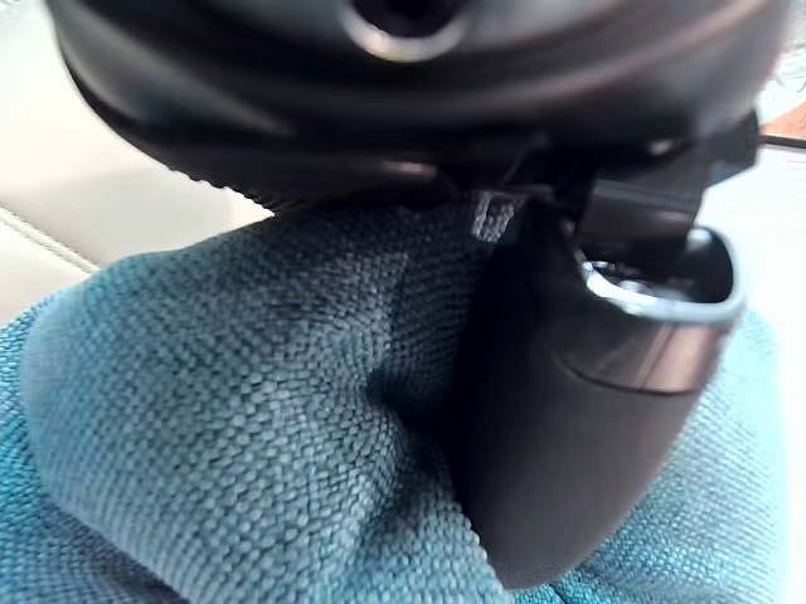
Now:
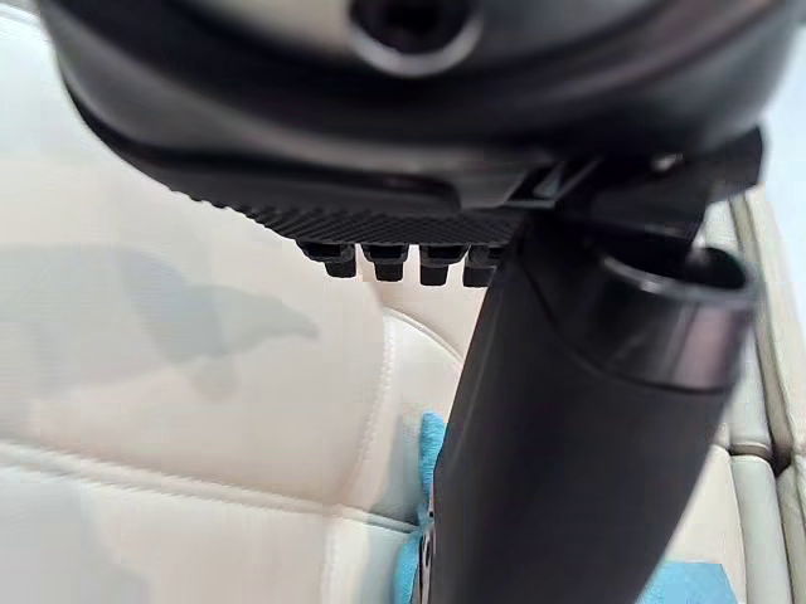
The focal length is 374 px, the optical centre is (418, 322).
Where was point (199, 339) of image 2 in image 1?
[170, 204]
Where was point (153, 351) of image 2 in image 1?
[145, 204]
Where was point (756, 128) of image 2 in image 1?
on the gripper
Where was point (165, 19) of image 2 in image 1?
on the gripper
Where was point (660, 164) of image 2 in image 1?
on the gripper
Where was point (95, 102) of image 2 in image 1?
on the gripper
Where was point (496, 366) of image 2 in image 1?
on the gripper
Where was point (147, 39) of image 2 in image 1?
on the gripper
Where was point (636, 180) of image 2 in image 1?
on the gripper
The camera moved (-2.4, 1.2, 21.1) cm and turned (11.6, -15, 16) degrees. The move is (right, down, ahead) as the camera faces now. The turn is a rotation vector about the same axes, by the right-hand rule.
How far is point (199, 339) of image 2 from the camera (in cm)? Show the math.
In image 1: (170, 204)
Lens distortion: small
Corrected for the turn = (170, 204) rotated by (-11.6, 15, -16) degrees = (287, 341)
Disparity in x = 287 − 199 = 88 px
Pixels from centre = 287 − 418 = -131 px
Depth = (focal length × move right − pixels from centre × move ahead) / disparity = (374 × (-2.4) − (-131) × 21.1) / 88 = (-897.6 − (-2764.1)) / 88 = 1866.5 / 88 = 21.2 cm
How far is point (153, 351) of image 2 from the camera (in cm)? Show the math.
In image 1: (145, 204)
Lens distortion: small
Corrected for the turn = (145, 204) rotated by (-11.6, 15, -16) degrees = (269, 347)
Disparity in x = 269 − 153 = 116 px
Pixels from centre = 269 − 418 = -149 px
Depth = (focal length × move right − pixels from centre × move ahead) / disparity = (374 × (-2.4) − (-149) × 21.1) / 116 = (-897.6 − (-3143.9)) / 116 = 2246.3 / 116 = 19.4 cm
